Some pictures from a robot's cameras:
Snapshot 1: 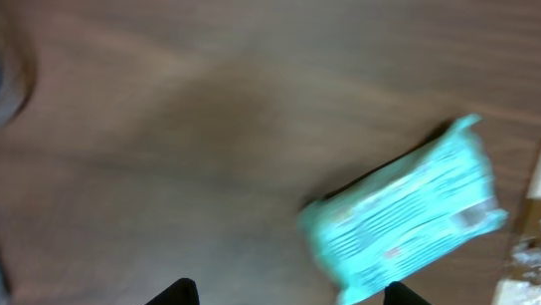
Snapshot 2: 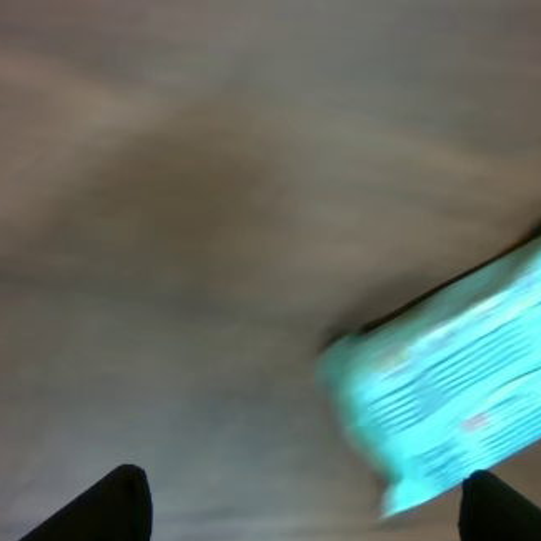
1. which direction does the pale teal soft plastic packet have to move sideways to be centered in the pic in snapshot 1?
left
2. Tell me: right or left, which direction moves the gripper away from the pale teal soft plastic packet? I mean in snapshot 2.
left
